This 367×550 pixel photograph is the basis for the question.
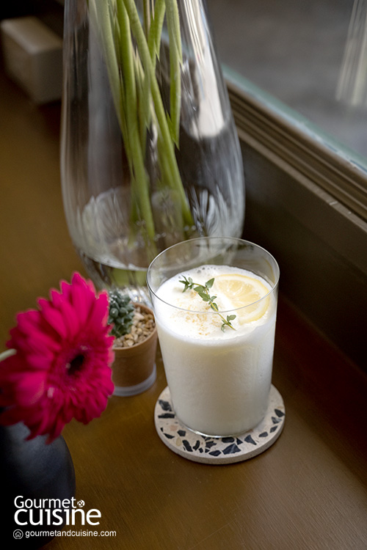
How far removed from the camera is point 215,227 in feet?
2.07

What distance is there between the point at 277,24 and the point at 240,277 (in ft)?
1.70

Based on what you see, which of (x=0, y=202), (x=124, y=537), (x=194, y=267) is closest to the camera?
(x=124, y=537)

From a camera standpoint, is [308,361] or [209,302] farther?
[308,361]

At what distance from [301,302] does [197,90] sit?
28 centimetres

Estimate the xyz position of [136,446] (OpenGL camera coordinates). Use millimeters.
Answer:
(-45, -164, -548)

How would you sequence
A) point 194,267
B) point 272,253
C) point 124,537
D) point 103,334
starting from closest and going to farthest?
point 103,334 < point 124,537 < point 194,267 < point 272,253

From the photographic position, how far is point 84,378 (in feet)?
1.16

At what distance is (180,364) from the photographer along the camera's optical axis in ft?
1.63

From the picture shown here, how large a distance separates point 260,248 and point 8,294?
36 centimetres

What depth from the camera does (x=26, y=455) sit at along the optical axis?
41cm

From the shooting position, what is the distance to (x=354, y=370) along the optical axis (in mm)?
608

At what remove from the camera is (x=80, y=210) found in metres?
0.63

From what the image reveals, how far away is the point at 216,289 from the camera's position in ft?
1.67

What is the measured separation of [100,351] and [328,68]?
0.58 metres

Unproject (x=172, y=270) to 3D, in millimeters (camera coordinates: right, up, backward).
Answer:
(-11, 5, -543)

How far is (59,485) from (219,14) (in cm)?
80

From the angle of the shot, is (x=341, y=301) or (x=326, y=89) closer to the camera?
(x=341, y=301)

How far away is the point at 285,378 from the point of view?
23.8 inches

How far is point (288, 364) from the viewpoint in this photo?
621 mm

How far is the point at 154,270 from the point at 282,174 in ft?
0.73

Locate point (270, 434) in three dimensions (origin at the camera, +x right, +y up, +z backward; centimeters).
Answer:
(8, -15, -54)

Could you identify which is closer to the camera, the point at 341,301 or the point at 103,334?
the point at 103,334
